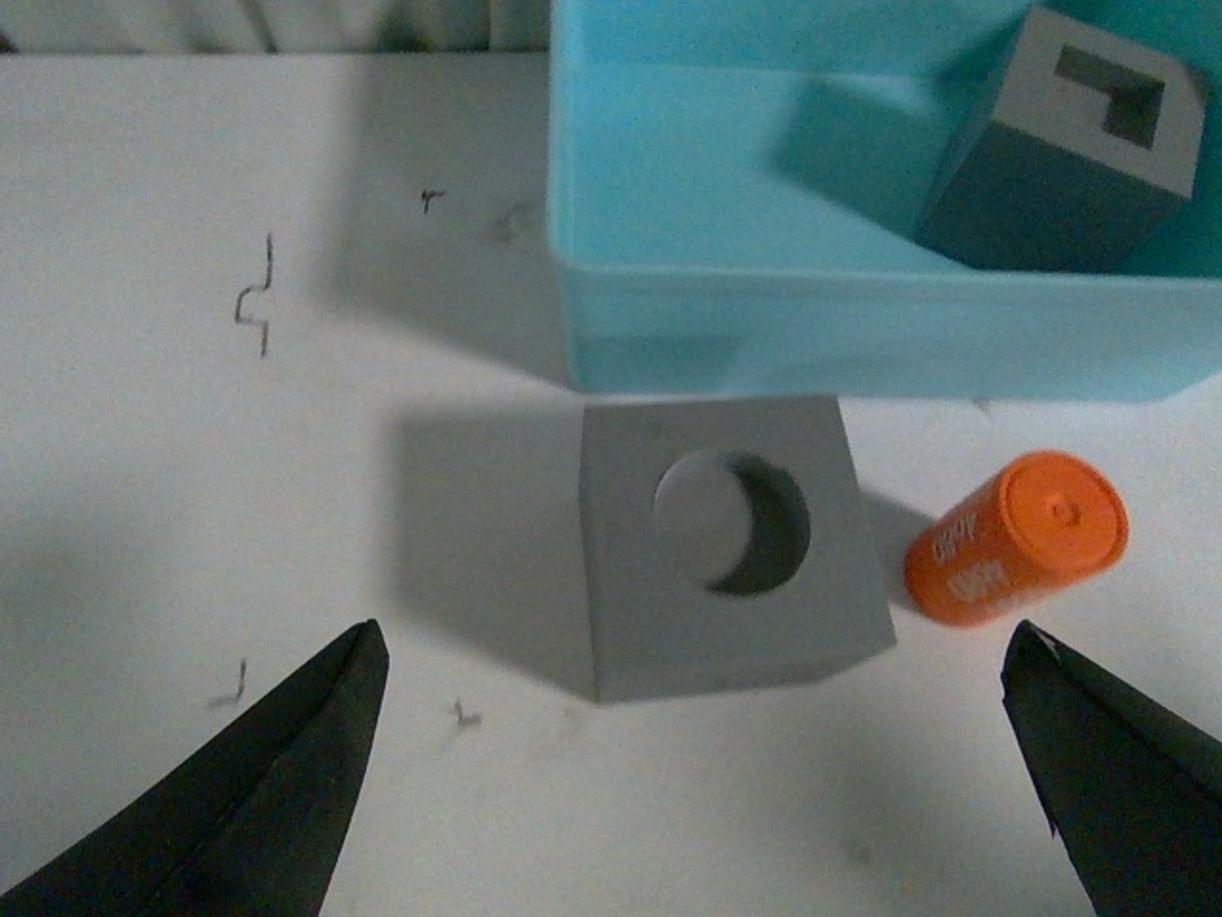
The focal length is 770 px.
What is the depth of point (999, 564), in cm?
26.2
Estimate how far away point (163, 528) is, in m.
0.31
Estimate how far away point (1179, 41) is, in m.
0.37
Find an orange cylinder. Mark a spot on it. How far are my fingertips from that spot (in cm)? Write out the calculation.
Where the fingertips would meet: pixel (677, 630), depth: about 10.2 cm
Orange cylinder: pixel (1045, 526), depth: about 25.2 cm
Ahead = object depth - fingertip depth = 25.2 - 10.2 = 15.0 cm
Right of the fingertips: about 13.6 cm
Down from the fingertips: about -0.3 cm
Straight-line distance = sqrt(ahead^2 + right^2 + down^2) = sqrt(15.0^2 + 13.6^2 + (-0.3)^2) = 20.2 cm
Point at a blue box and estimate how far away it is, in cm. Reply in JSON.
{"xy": [749, 148], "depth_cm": 42.0}
